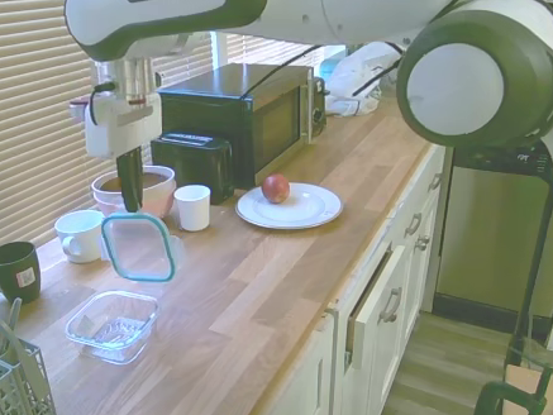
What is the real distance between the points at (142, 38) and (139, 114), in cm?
21.9
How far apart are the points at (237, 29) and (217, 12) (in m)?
0.03
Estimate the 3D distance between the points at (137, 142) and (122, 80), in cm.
9.7
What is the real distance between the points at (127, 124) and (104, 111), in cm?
6.3
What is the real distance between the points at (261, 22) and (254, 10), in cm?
1.5
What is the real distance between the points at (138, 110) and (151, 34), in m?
0.23
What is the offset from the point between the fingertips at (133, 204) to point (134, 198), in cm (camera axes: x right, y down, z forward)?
0.5, -0.9, -1.5
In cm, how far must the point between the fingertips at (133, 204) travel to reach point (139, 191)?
2.4
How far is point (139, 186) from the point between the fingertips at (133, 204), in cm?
3.1
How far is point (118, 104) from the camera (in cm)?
67.5
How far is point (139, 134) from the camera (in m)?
0.75
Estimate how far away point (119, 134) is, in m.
0.68
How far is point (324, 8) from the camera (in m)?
0.46
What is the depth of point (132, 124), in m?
0.72
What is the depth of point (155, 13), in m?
0.51
